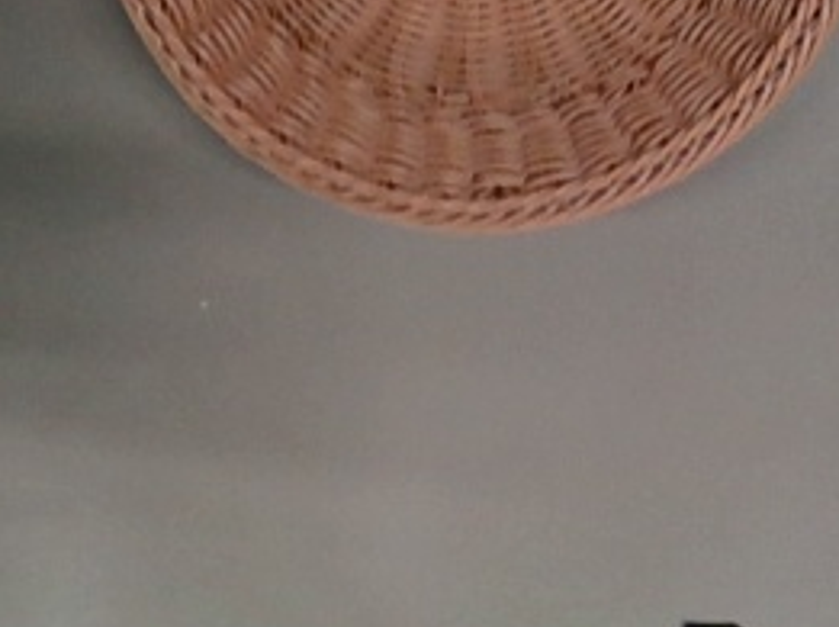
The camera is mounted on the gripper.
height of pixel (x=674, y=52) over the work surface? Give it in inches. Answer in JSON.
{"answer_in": 0.7}
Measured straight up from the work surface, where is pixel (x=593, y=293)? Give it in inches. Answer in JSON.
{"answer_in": 0.0}
